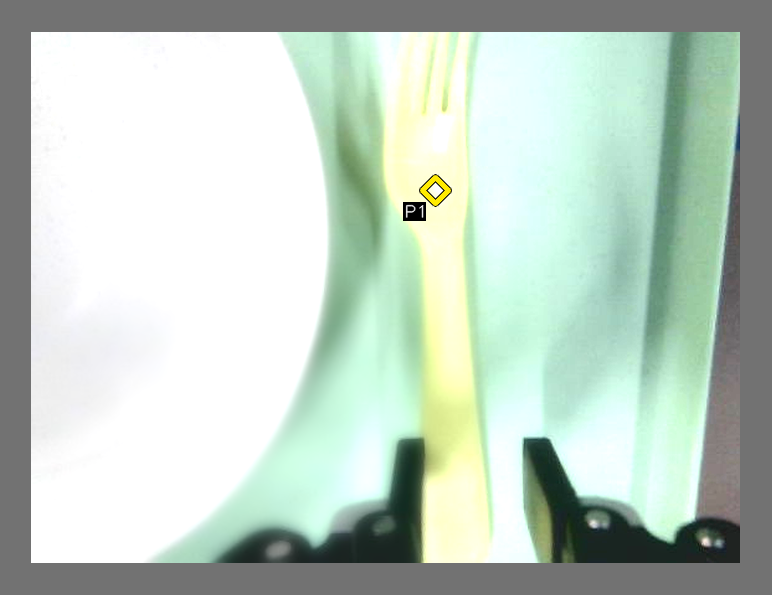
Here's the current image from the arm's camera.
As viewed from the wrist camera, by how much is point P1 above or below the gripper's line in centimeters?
Approximately 7.9 cm up.

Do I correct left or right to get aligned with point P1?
Left.

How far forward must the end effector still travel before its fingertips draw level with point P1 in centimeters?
About 0.6 cm along the axis.

